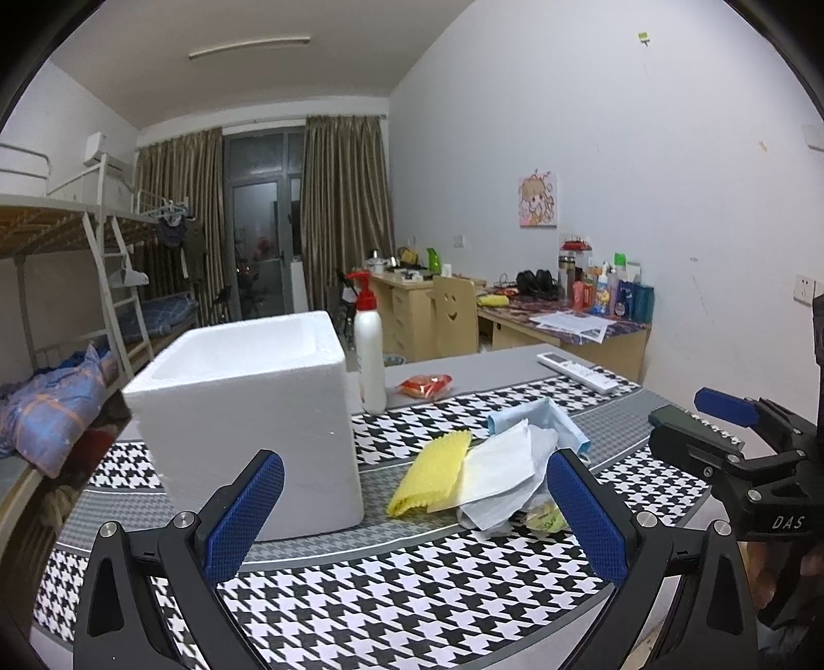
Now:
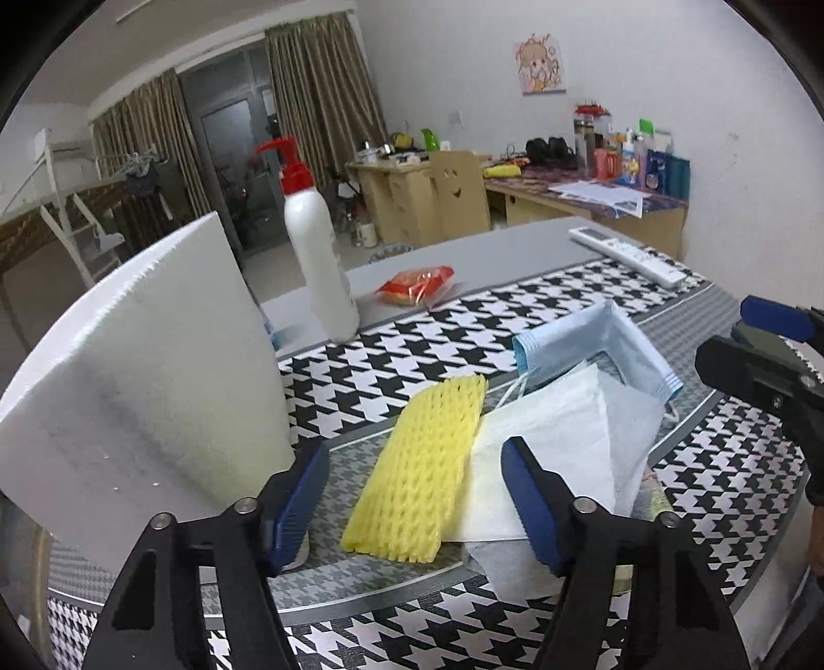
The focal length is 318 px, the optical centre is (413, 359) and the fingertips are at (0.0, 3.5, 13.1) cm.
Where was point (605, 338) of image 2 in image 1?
[546, 421]
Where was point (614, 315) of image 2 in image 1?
[551, 406]
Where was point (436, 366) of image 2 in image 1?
[439, 433]
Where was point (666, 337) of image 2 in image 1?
[592, 423]
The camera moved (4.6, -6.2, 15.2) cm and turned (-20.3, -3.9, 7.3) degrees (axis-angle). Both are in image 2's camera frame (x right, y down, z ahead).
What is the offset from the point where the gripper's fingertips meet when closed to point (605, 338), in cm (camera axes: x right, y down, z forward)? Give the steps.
Match in image 1: (546, 421)
Lens distortion: too large to triangulate
Depth by eye ≈ 21.0 cm
Right of the camera ≈ 14.6 cm
Down from the camera ≈ -1.6 cm
Offset = (right, down, depth) - fingertips = (14.6, -1.6, 21.0) - (0.0, 3.5, 13.1) = (14.6, -5.1, 7.9) cm
If I closed now, would that point be between the fingertips? no
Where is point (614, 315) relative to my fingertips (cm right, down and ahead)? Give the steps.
Match in image 1: (551, 406)
Lens distortion: too large to triangulate
Depth by eye ≈ 19.2 cm
Right of the camera ≈ 14.3 cm
Down from the camera ≈ -3.1 cm
Offset = (right, down, depth) - fingertips = (14.3, -3.1, 19.2) - (0.0, 3.5, 13.1) = (14.3, -6.6, 6.1) cm
If I closed now, would that point be between the fingertips? no
